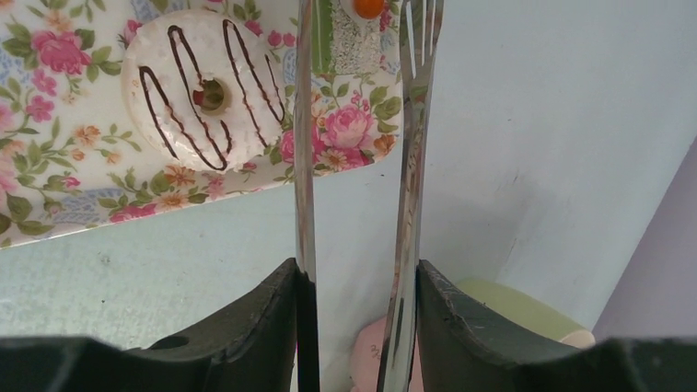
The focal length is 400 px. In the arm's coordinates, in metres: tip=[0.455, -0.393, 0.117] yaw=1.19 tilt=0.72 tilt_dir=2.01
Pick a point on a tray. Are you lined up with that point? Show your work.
Tray: at (71, 175)
Spot straight below the gripper: (270, 195)
Gap right in the image ≈ -0.091 m
Gap up in the image ≈ 0.026 m
Image right, in the arm's axes = (cos(yaw), sin(yaw)) = (cos(1.19), sin(1.19)) = (0.372, 0.928)
Image up, in the arm's axes = (-sin(yaw), cos(yaw)) = (-0.928, 0.372)
Move = gap right × image right + gap up × image up = -0.091 × (0.372, 0.928) + 0.026 × (-0.928, 0.372) = (-0.058, -0.075) m
Goal = tip + move = (0.455, -0.393) + (-0.058, -0.075) = (0.397, -0.468) m
Length of the move = √((-0.058)² + (-0.075)²) = 0.095 m
Lined up (within 0.02 m)? 0.095 ≥ 0.02, so no
